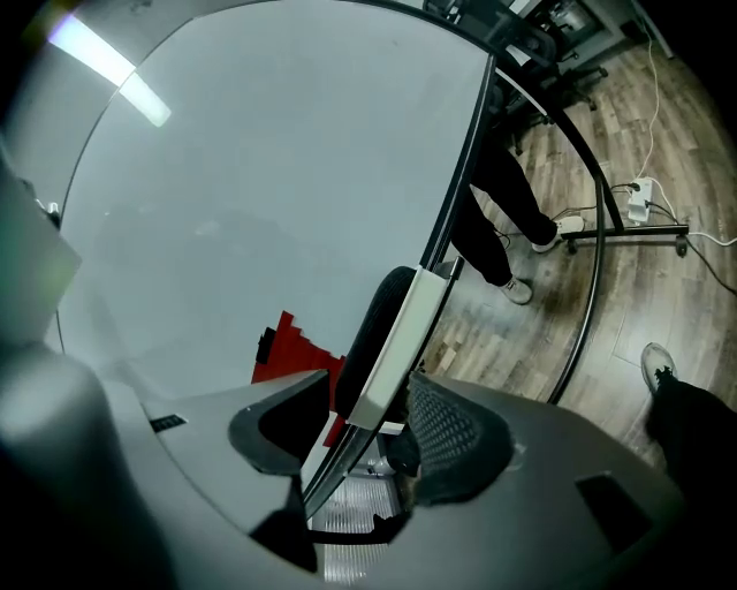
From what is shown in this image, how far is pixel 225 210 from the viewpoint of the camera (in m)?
0.11

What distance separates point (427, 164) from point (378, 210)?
2.45 inches

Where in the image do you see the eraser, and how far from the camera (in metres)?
(389, 347), 0.089 metres

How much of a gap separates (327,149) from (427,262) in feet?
0.39

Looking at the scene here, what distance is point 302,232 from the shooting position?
118mm

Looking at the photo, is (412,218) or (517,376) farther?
(517,376)

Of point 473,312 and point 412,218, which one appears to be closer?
point 412,218

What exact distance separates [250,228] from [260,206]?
0.02 metres

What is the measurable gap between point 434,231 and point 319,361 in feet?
0.46

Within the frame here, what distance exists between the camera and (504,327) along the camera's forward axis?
28.99 inches

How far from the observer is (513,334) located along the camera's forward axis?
0.68 metres

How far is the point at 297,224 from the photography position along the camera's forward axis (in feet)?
0.38

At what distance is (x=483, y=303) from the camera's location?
927 mm

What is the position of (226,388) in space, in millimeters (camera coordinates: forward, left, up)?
(123, 134, -92)

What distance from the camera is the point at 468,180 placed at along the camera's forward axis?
127 millimetres

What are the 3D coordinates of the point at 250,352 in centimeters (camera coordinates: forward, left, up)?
(12.3, 9.8, -5.0)

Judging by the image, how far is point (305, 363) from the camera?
5.14 inches
